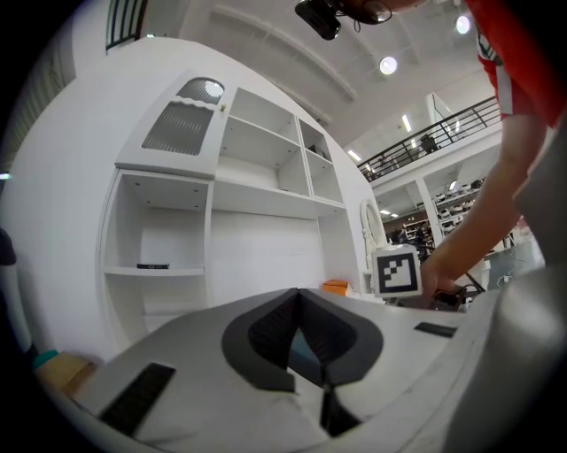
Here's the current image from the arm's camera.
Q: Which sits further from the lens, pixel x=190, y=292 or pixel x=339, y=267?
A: pixel x=339, y=267
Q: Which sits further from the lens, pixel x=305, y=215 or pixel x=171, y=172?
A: pixel x=305, y=215
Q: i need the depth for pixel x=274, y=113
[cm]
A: 68.7 cm
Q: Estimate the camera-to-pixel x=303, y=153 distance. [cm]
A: 64.9 cm
